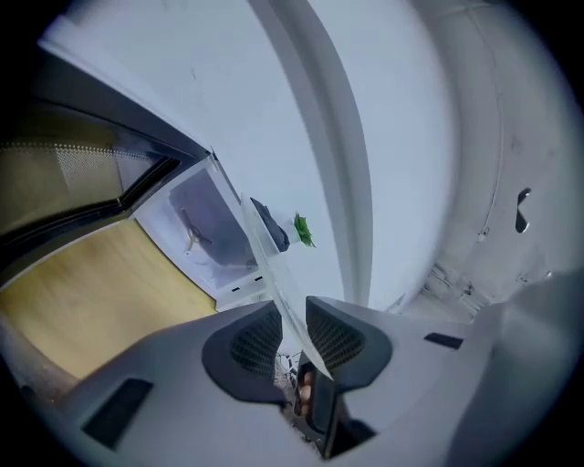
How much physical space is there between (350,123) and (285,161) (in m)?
0.316

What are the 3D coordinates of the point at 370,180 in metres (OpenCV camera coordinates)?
(0.365, -0.248, 0.565)

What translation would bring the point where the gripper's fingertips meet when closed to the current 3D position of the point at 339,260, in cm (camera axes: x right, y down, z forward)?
(32.8, 13.6, 82.2)

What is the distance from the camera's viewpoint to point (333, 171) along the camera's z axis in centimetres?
63.2

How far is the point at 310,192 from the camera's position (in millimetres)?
646

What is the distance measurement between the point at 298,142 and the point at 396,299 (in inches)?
84.96

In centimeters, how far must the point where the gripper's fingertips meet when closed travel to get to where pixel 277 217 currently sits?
56.0

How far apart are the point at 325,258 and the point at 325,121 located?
762 mm

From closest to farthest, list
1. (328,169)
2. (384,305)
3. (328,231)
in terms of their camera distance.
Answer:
(328,169), (328,231), (384,305)

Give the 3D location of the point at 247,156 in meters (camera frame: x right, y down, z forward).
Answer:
(-0.177, -0.308, 0.494)

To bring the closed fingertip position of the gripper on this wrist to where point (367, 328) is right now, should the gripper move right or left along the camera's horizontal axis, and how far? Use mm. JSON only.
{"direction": "right", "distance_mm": 32}

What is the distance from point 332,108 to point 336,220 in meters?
0.561

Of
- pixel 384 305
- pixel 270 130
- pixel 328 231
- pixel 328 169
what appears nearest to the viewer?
pixel 270 130

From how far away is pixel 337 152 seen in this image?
59.3 cm

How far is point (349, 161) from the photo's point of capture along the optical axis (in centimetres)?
61.6

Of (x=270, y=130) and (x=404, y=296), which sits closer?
(x=270, y=130)

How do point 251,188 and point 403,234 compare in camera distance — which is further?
point 403,234

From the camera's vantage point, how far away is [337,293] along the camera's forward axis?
1.126 m

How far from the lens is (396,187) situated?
2.000 ft

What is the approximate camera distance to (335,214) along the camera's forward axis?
74.7cm

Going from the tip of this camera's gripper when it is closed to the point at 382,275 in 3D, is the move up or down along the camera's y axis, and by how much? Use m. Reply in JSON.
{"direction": "down", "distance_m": 0.294}

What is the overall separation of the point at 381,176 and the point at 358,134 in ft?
0.728

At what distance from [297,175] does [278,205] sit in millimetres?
160

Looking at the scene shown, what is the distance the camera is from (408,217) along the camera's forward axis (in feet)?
2.519

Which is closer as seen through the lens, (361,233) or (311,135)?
(311,135)

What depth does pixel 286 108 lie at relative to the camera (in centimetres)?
44.8

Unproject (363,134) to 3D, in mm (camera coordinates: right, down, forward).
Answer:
(278, -386, 432)
